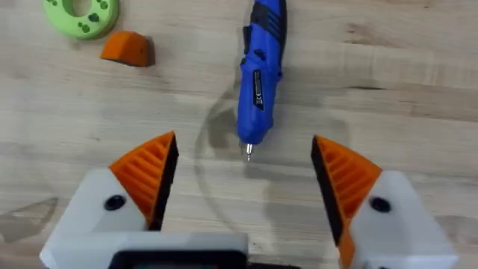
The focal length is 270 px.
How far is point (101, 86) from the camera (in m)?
0.381
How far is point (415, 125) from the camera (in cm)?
38.8
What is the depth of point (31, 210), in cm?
40.6
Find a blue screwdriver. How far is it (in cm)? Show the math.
Pixel: (264, 33)
Edge pixels: (242, 78), (278, 81)
Apparent size = √((278 - 242)² + (81 - 78)²) = 36 px
Real size ≈ 4.7 cm
Distance from the camera = focal length · real size / apparent size = 270 · 4.7 / 36 = 35.2 cm
